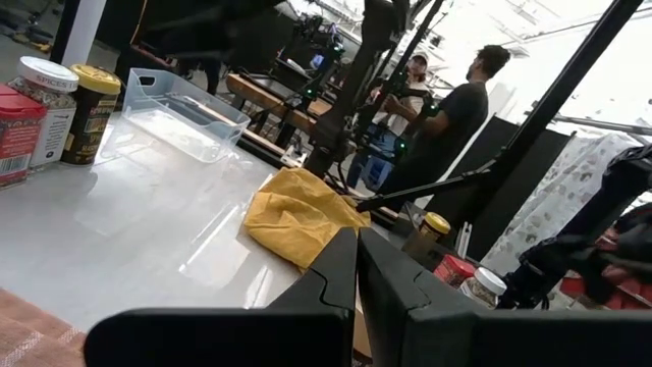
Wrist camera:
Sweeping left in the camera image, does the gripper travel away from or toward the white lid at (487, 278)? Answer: away from
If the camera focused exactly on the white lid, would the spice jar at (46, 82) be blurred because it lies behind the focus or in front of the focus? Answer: in front of the focus
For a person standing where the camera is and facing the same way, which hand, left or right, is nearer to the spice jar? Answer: left
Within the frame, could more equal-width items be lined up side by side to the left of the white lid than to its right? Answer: yes
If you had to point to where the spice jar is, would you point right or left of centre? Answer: left
